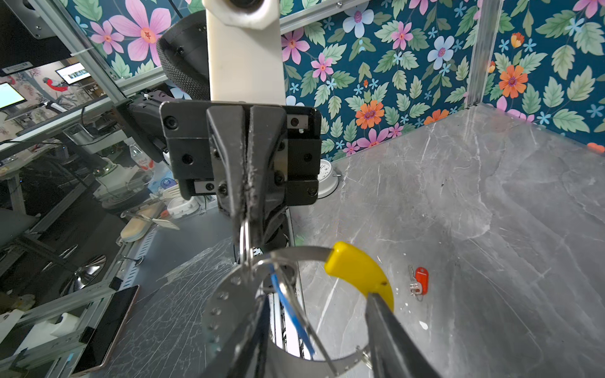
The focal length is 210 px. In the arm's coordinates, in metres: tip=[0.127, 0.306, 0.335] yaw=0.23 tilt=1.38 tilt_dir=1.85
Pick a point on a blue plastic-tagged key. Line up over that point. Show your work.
Blue plastic-tagged key: pixel (291, 312)
Going straight down, the gripper lands: below the picture
Gap right in the picture ~ -0.005 m
Gap up in the picture ~ -0.009 m, ignoring height (the point only appears above the landing spot because of the viewpoint)
Picture right, in the arm's axes = (cos(yaw), sin(yaw)) = (cos(0.23), sin(0.23)) = (0.974, 0.228)
Picture up, in the arm's axes = (-sin(yaw), cos(yaw)) = (-0.228, 0.974)
Move = gap right * picture right + gap up * picture up = -0.005 * (0.974, 0.228) + (-0.009) * (-0.228, 0.974) = (-0.003, -0.010) m
Target = tip + move = (0.127, 0.306) + (-0.003, -0.010) = (0.124, 0.296) m
Length of the move = sqrt((-0.003)**2 + (-0.010)**2) = 0.010 m
Lined up already (within 0.02 m)? 0.010 < 0.02, so yes
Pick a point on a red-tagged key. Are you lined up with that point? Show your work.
Red-tagged key: pixel (421, 280)
Going straight down, the gripper lands: below the picture
Gap right in the picture ~ 0.113 m
Gap up in the picture ~ 0.154 m
Picture right, in the arm's axes = (cos(yaw), sin(yaw)) = (cos(0.23), sin(0.23)) = (0.974, 0.228)
Picture up, in the arm's axes = (-sin(yaw), cos(yaw)) = (-0.228, 0.974)
Move = gap right * picture right + gap up * picture up = 0.113 * (0.974, 0.228) + 0.154 * (-0.228, 0.974) = (0.075, 0.176) m
Target = tip + move = (0.127, 0.306) + (0.075, 0.176) = (0.202, 0.482) m
Length of the move = sqrt(0.075**2 + 0.176**2) = 0.191 m
Lined up (within 0.02 m)? 0.191 >= 0.02, so no
